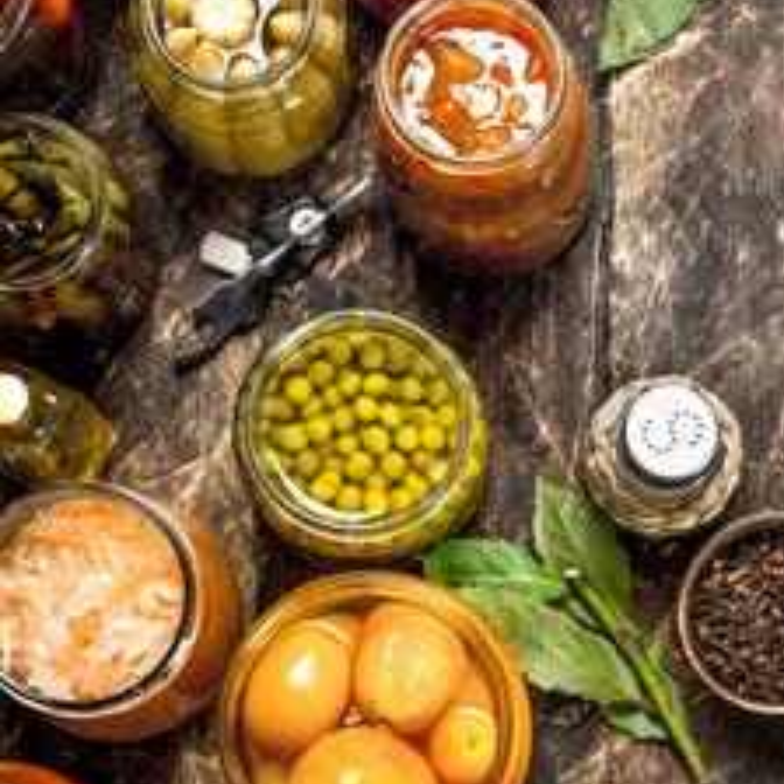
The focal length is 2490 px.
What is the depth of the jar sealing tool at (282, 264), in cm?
92.4
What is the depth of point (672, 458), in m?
0.886
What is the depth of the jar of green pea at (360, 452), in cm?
88.4
